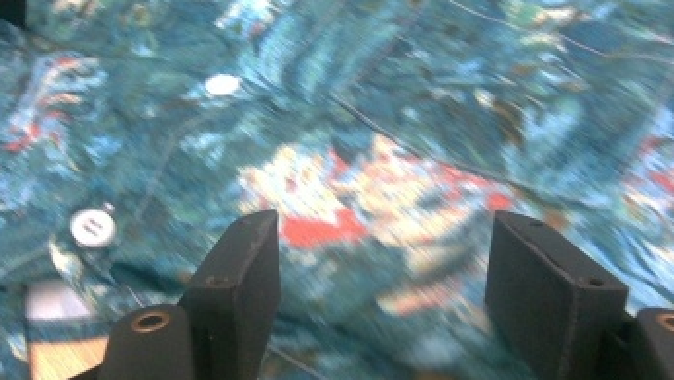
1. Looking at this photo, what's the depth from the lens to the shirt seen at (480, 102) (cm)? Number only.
16.0
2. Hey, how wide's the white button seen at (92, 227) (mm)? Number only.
17
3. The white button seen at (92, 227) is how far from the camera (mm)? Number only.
156
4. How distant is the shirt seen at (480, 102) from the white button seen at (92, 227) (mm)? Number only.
152
